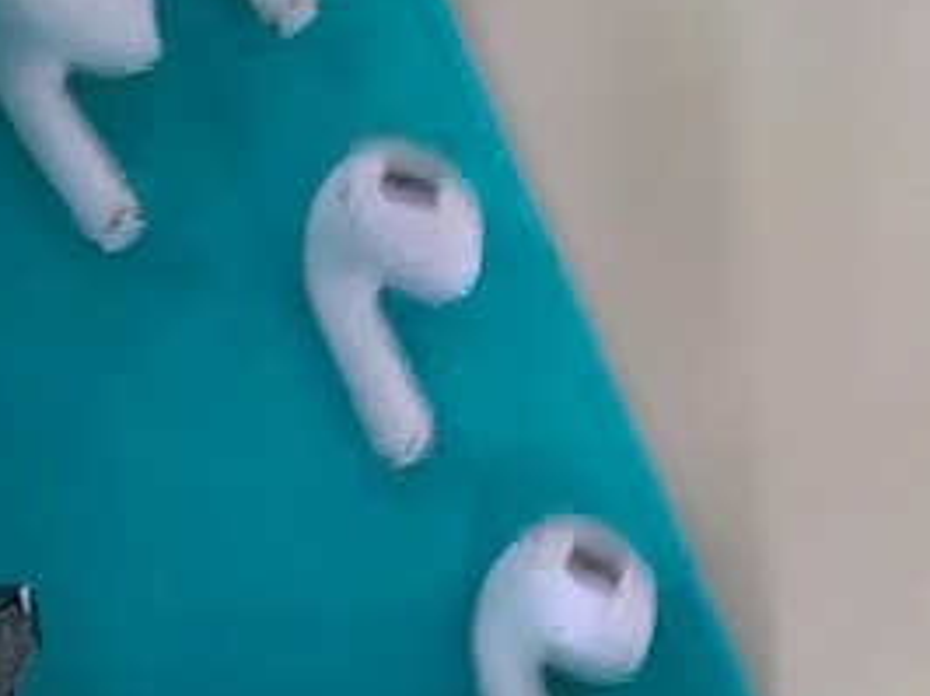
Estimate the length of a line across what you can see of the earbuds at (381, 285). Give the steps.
Actual size ≈ 3.3 cm
Opposite edges: (350, 395), (421, 149)
Size in pixels = √((421 - 350)² + (395 - 149)²) = 256 px
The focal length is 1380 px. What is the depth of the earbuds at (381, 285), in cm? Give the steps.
Depth = focal length · actual size / size in pixels = 1380 · 3.3 / 256 = 17.8 cm
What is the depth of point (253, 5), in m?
0.190
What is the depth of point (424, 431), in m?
0.184
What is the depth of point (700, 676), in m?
0.187
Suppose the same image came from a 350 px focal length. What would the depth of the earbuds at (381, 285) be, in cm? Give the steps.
Depth = focal length · actual size / size in pixels = 350 · 3.3 / 256 = 4.5 cm
